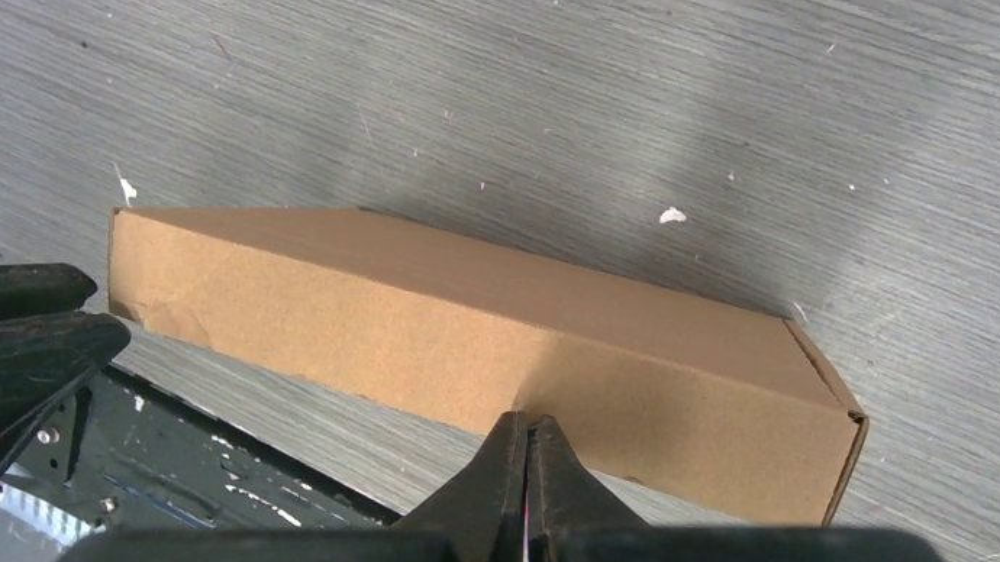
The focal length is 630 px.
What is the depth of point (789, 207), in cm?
24.5
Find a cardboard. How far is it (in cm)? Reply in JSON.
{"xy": [452, 326], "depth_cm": 15.1}
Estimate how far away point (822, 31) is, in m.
0.23
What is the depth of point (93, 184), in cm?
33.0
